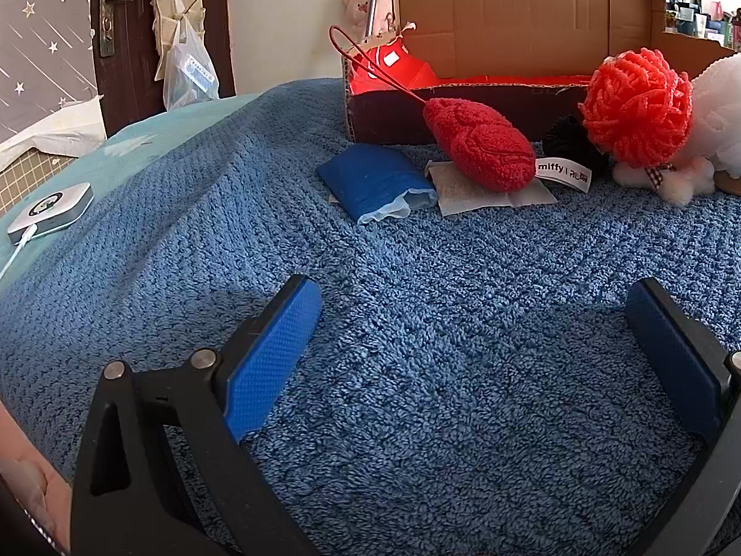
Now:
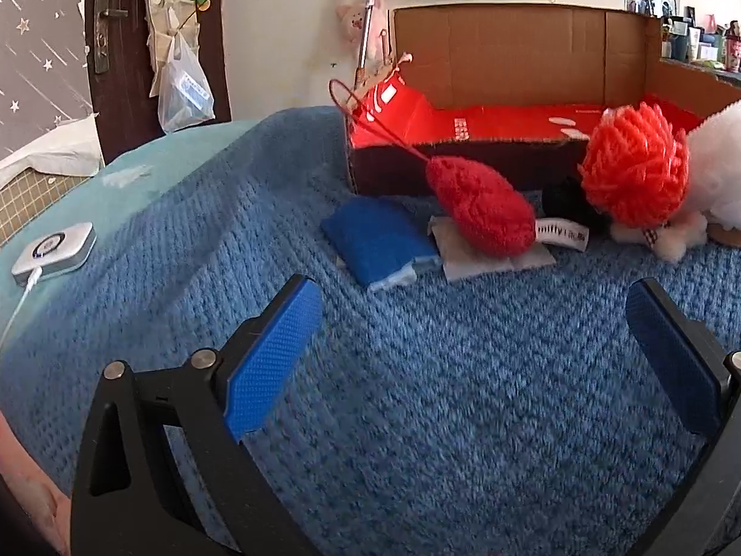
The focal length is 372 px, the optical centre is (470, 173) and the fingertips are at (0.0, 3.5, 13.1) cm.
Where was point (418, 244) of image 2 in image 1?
[414, 180]
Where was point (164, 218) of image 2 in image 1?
[161, 174]
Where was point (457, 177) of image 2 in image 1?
[455, 112]
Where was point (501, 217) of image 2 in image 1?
[499, 149]
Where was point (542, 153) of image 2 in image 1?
[543, 99]
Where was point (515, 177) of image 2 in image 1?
[514, 119]
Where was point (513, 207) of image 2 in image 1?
[511, 140]
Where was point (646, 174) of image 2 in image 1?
[648, 104]
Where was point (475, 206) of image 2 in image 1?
[472, 137]
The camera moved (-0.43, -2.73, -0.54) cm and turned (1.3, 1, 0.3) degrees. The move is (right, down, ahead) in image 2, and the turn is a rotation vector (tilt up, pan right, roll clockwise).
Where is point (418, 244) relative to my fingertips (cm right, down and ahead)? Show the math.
Match in image 1: (414, 180)
Lens distortion: small
Corrected for the turn = (414, 180) rotated by (-1.3, -1, -0.3) degrees = (407, 189)
Parallax in y = 189 - 244 = -55 px
Pixels from centre = 189 - 173 = 16 px
Depth = (focal length · move down - pixels from centre · move ahead) / parallax = (372 · (-2.73) - 16 · (-0.54)) / (-55) = (-1015.56 - (-8.64)) / (-55) = -1006.92 / (-55) = 18.3 cm
Right of the camera = (x - centre x) · depth / focal length = (418 - 470) · 18.3 / 372 = -2.6 cm
Down from the camera = (y - centre y) · depth / focal length = (244 - 173) · 18.3 / 372 = 3.5 cm
From the fingertips = (right, down, depth) - fingertips = (-2.6, 3.5, 18.3) - (0.0, 3.5, 13.1) = (-2.6, 0.0, 5.2) cm
Would closing now pinch that exact spot? no
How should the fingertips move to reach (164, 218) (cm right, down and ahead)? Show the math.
Match in image 1: (161, 174)
Lens distortion: too large to triangulate
Depth by eye ≈ 20.5 cm
Right of the camera ≈ -22.8 cm
Down from the camera ≈ 3.3 cm
From the fingertips = (right, down, depth) - fingertips = (-22.8, 3.3, 20.5) - (0.0, 3.5, 13.1) = (-22.8, -0.2, 7.4) cm
Would closing now pinch that exact spot? no
